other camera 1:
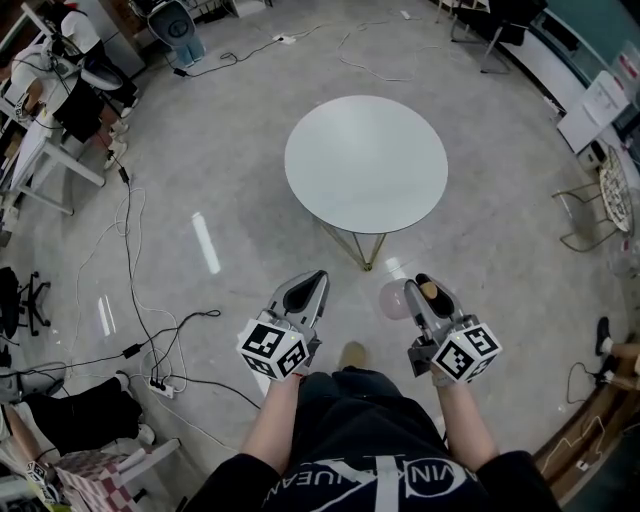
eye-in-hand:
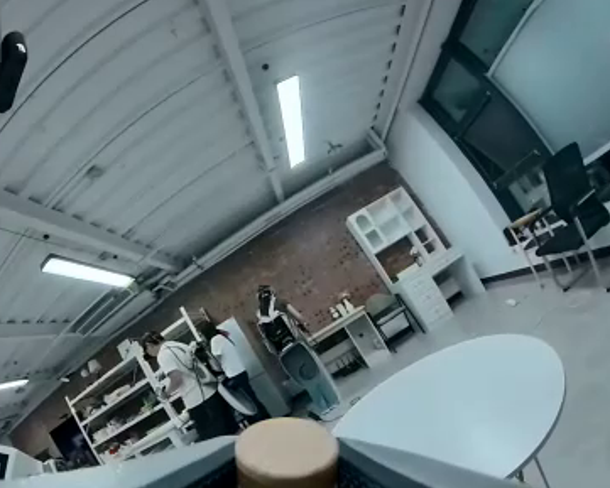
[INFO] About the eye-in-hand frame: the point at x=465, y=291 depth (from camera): 11.1 feet
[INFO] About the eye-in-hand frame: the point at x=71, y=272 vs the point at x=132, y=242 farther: the point at x=132, y=242
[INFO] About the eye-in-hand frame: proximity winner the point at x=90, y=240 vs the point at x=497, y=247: the point at x=90, y=240
